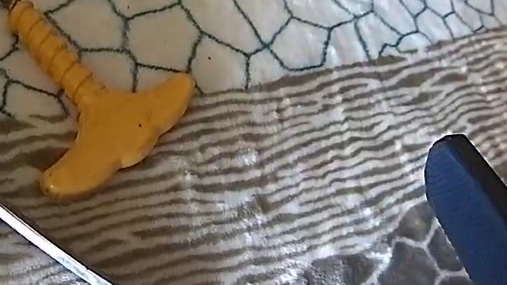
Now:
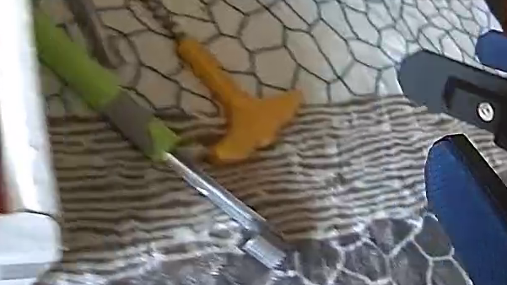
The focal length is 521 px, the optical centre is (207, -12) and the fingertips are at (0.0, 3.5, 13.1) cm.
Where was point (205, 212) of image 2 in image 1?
[36, 271]
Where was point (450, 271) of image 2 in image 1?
out of view
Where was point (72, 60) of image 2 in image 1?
out of view
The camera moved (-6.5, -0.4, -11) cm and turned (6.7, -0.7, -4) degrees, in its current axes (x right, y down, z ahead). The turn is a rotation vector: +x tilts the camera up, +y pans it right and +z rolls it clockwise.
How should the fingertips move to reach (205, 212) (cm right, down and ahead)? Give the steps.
Same point in image 1: (36, 271)
Lens distortion: too large to triangulate
Estimated depth ≈ 25.5 cm
Right of the camera ≈ -0.1 cm
Down from the camera ≈ 11.7 cm
From the fingertips = (right, down, depth) - fingertips = (-0.1, 11.7, 25.5) - (0.0, 3.5, 13.1) = (-0.1, 8.2, 12.4) cm
Between the fingers? no
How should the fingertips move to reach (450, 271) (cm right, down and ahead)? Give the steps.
Same point in image 1: out of view, so can't triangulate
Estimated depth ≈ 27.9 cm
Right of the camera ≈ 16.0 cm
Down from the camera ≈ 18.6 cm
From the fingertips = (right, down, depth) - fingertips = (16.0, 18.6, 27.9) - (0.0, 3.5, 13.1) = (16.0, 15.1, 14.8) cm
Between the fingers? no
